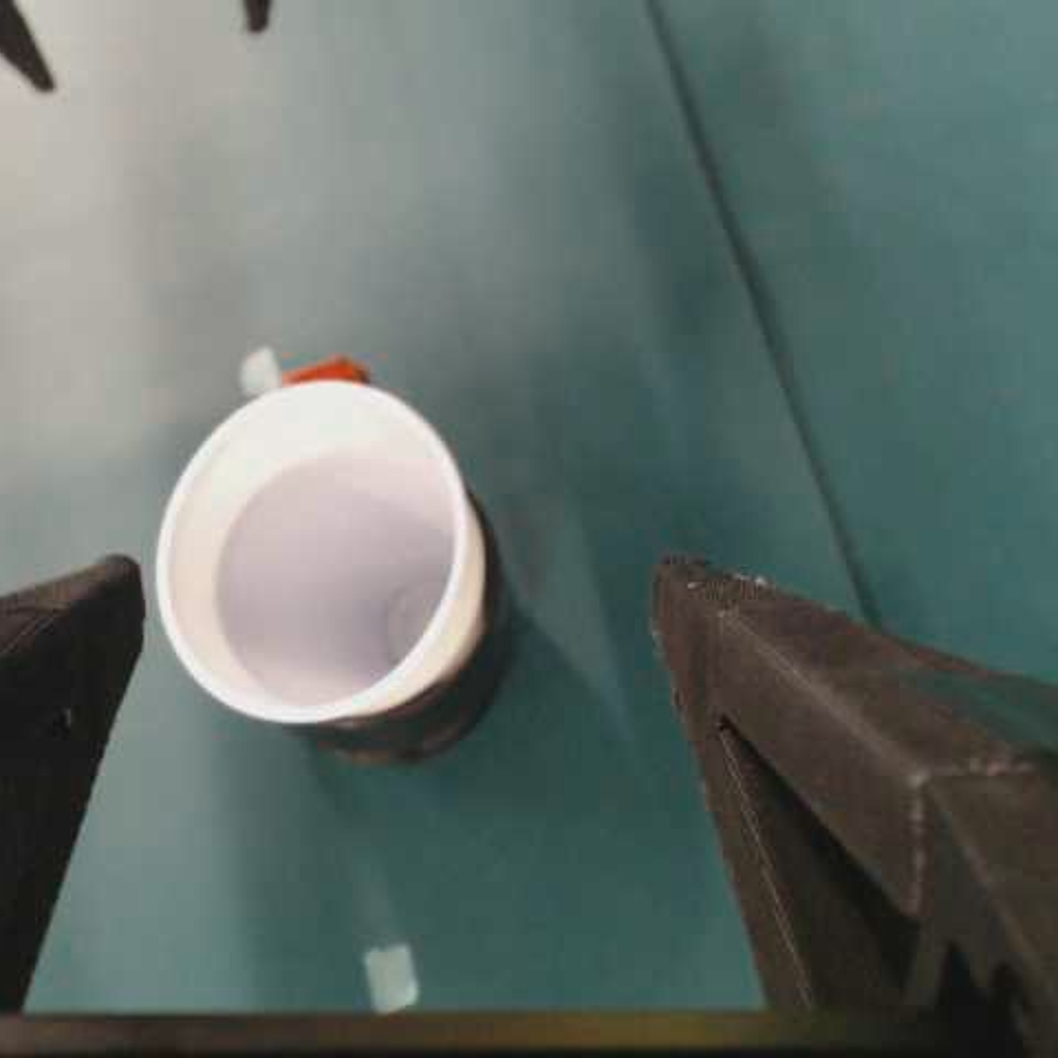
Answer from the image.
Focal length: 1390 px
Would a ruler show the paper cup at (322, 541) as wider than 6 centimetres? yes
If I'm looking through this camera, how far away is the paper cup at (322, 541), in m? 0.368 metres
